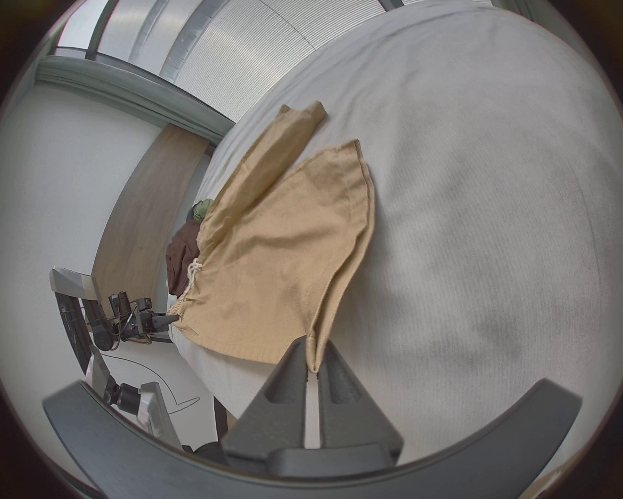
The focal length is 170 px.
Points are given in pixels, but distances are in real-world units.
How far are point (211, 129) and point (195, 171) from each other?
37.4 cm

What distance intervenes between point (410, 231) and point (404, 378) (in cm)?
10.7

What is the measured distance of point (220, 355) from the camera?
0.247m

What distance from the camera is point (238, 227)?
30.3cm

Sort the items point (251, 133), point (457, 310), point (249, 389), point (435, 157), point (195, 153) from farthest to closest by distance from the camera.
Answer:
point (195, 153)
point (251, 133)
point (249, 389)
point (435, 157)
point (457, 310)

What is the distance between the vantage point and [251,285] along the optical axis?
216 millimetres

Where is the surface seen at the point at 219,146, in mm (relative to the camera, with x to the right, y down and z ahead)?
(-713, -820, 1088)

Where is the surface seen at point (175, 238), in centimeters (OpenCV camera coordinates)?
(-50.9, -4.4, 52.8)

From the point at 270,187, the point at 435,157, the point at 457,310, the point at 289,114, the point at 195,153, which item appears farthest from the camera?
the point at 195,153

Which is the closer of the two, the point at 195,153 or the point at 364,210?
the point at 364,210

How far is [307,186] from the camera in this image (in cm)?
19.8

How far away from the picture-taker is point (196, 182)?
3.333ft

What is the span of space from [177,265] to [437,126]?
706 mm

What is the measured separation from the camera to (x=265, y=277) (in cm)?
20.2

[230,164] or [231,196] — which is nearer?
[231,196]

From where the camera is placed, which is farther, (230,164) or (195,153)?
(195,153)

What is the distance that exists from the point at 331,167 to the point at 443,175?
109mm

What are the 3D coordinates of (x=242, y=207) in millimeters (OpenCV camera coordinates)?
(-127, -81, 296)

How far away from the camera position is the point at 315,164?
191 mm

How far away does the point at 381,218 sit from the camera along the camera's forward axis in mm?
135

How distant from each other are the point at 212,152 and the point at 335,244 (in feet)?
5.094

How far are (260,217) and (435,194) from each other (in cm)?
22.5

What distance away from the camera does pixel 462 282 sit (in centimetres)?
8.5
